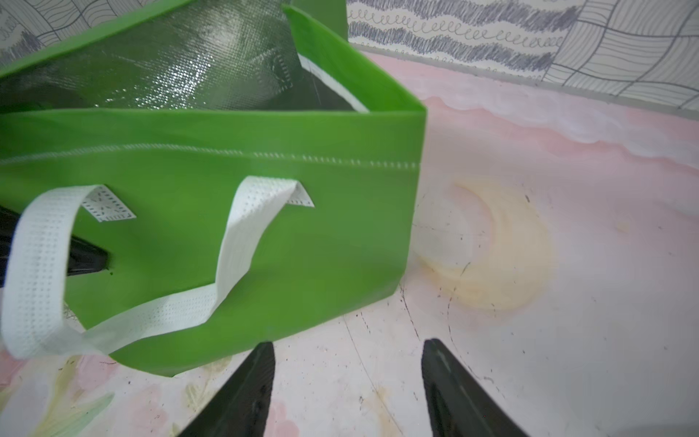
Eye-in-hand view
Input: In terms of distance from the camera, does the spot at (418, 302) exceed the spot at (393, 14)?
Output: no
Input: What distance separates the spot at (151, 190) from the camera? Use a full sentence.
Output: The estimated depth of the spot at (151, 190) from the camera is 12.7 cm.
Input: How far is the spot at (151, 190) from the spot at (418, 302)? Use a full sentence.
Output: The segment joining the spot at (151, 190) and the spot at (418, 302) has a length of 24.6 cm.
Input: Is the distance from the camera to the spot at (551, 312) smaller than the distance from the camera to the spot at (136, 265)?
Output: no
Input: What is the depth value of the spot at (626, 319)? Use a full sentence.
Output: The distance from the camera to the spot at (626, 319) comes out to 23.1 cm.
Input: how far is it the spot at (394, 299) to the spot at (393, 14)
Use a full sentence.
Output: Measured in 3D, the distance from the spot at (394, 299) to the spot at (393, 14) is 45.0 cm.
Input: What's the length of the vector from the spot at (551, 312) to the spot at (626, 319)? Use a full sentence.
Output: Between the spot at (551, 312) and the spot at (626, 319), the distance is 6.2 cm.
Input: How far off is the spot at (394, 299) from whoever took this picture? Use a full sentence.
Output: The distance from the camera to the spot at (394, 299) comes out to 26.8 cm.
